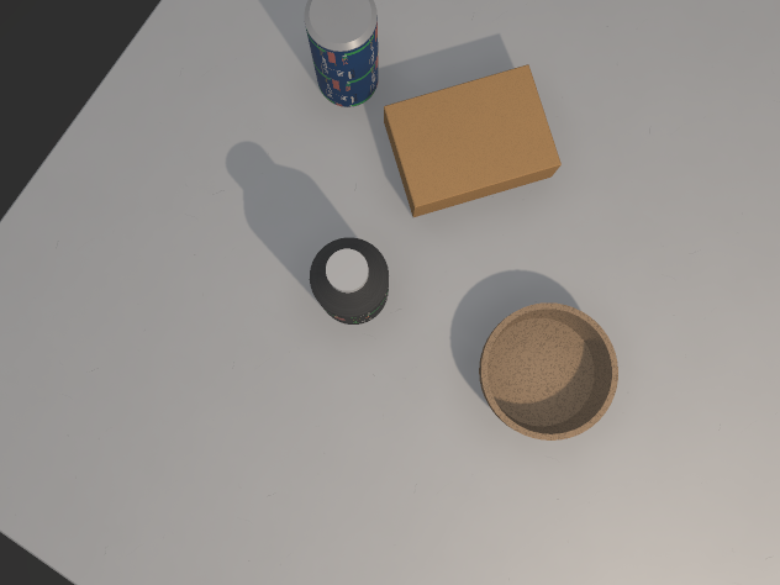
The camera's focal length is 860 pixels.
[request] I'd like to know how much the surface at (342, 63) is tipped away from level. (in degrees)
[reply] 90°
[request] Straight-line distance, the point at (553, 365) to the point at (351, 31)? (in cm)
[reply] 31.7 cm
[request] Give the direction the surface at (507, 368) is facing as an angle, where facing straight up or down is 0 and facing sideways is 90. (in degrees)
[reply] 0°
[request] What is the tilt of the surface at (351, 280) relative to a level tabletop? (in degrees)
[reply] 1°
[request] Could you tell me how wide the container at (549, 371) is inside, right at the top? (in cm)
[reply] 9.9 cm
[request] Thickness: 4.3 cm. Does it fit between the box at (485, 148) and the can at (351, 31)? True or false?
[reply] false
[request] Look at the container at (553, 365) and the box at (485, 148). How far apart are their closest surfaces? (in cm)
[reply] 10.2 cm
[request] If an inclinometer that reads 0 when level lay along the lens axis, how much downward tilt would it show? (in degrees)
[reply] 84°
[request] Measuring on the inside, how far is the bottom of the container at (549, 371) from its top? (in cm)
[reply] 4.0 cm
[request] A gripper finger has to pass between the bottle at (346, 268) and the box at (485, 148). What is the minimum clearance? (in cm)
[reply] 5.0 cm
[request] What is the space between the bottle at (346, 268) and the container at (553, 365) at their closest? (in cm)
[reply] 8.8 cm
